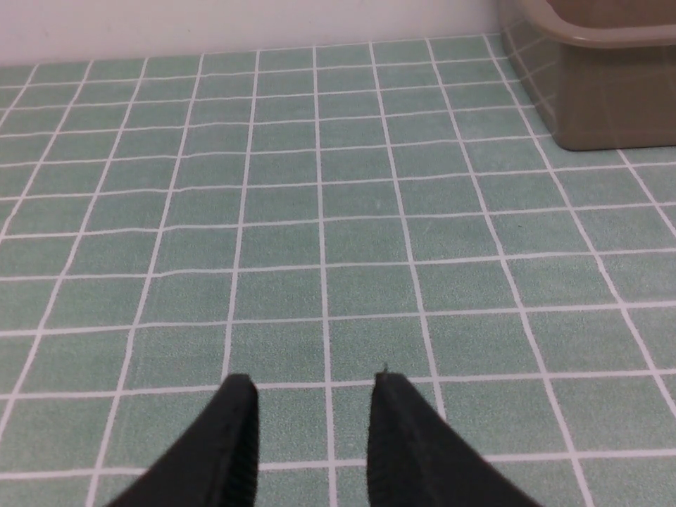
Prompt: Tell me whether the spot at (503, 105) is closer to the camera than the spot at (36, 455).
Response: no

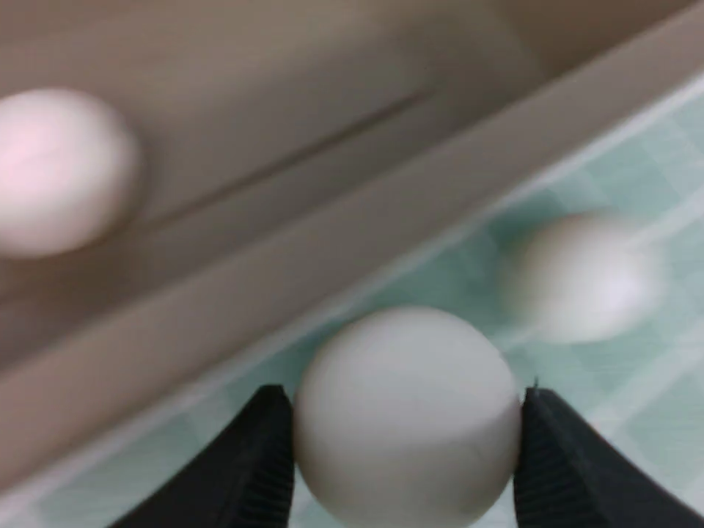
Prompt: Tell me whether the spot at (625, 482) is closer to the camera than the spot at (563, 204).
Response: yes

